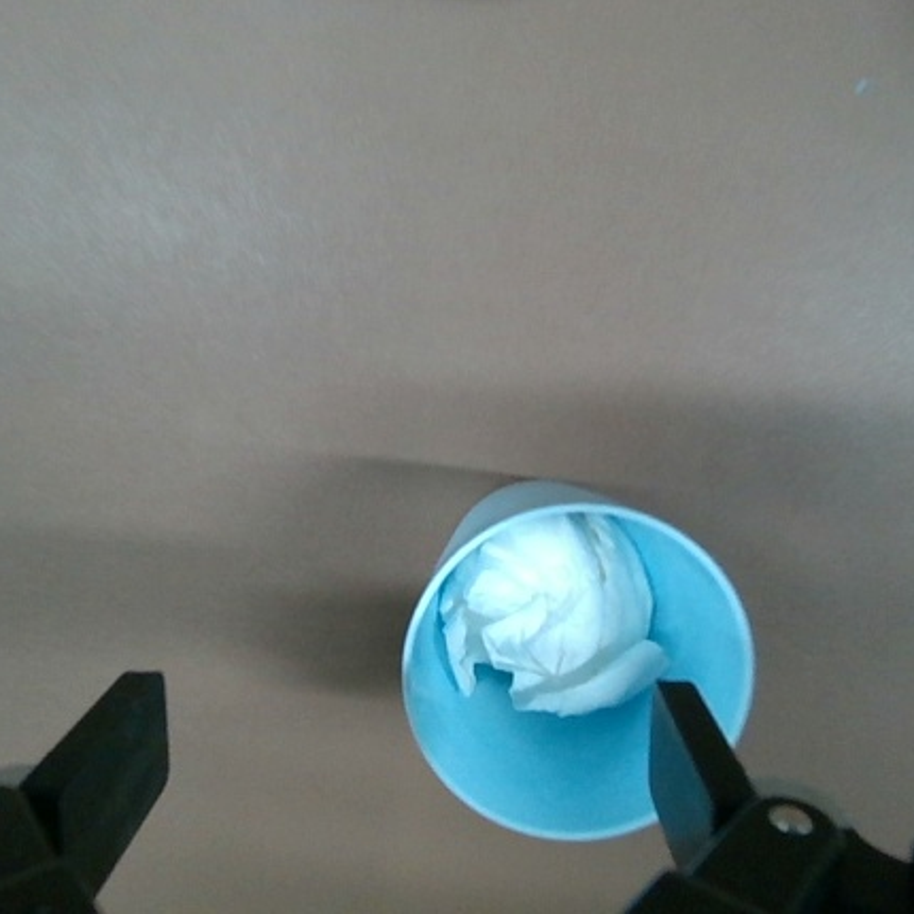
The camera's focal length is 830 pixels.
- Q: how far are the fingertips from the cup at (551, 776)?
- Measured from the fingertips, the cup at (551, 776) is 2.1 inches away.
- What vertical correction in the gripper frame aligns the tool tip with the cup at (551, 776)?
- The gripper's vertical error to the cup at (551, 776), expressed in its own frame, is 1.1 inches down.
